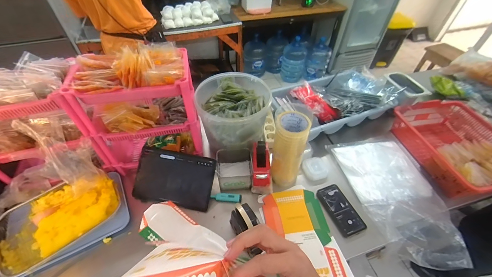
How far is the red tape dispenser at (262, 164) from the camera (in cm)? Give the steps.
Edges: (261, 141), (261, 194)
Physical span ≈ 17.8 cm
Span in the image = 194 − 141 = 53 px
Focal length ≈ 220 px
Depth = focal length × physical span ÷ span in the image = 220 × 17.8 ÷ 53 = 73.9 cm
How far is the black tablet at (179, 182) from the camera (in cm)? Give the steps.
Edges: (136, 171), (212, 187)
Physical span ≈ 24.4 cm
Span in the image = √((212 − 136)² + (187 − 171)²) = 78 px
Depth = focal length × physical span ÷ span in the image = 220 × 24.4 ÷ 78 = 68.8 cm
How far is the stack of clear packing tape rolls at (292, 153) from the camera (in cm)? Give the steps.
Edges: (295, 111), (279, 186)
Physical span ≈ 23.8 cm
Span in the image = √((295 − 279)² + (186 − 111)²) = 77 px
Depth = focal length × physical span ÷ span in the image = 220 × 23.8 ÷ 77 = 68.0 cm
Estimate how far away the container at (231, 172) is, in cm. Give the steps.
Edges: (233, 149), (233, 189)
Physical span ≈ 13.5 cm
Span in the image = 189 − 149 = 40 px
Depth = focal length × physical span ÷ span in the image = 220 × 13.5 ÷ 40 = 74.2 cm
